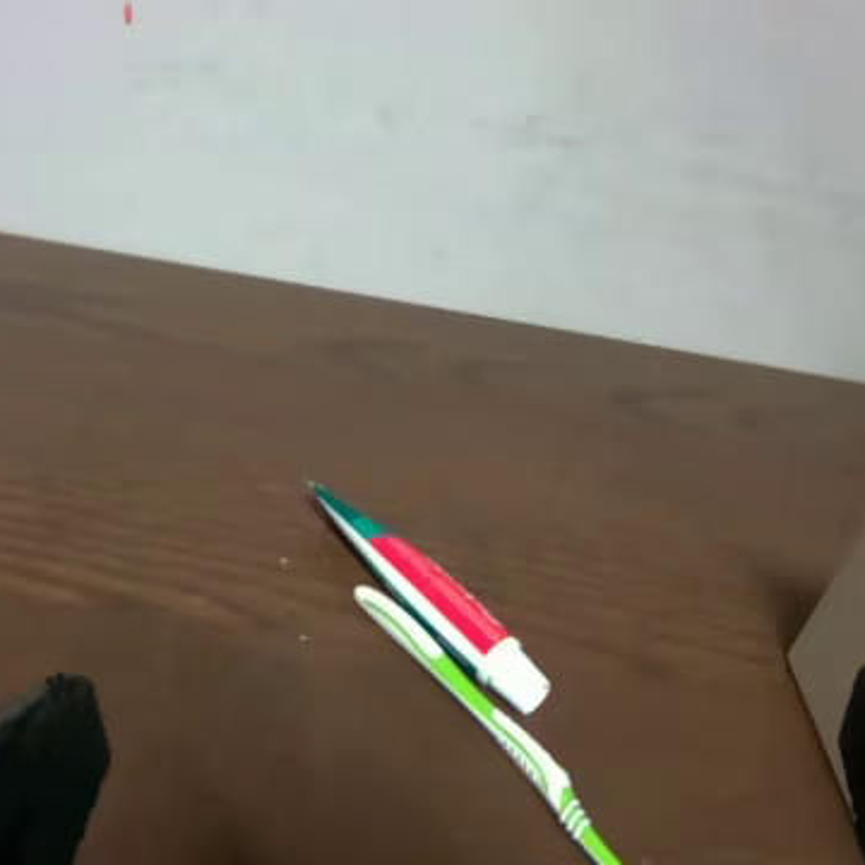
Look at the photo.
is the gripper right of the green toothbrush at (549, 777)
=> No.
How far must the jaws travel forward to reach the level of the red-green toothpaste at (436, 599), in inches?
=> Approximately 7.4 inches.
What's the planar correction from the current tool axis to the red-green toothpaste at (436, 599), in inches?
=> 0.3 inches to the left and 5.1 inches down.
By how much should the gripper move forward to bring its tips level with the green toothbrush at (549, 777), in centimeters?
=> Approximately 12.2 centimeters.
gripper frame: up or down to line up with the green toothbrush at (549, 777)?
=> Down.
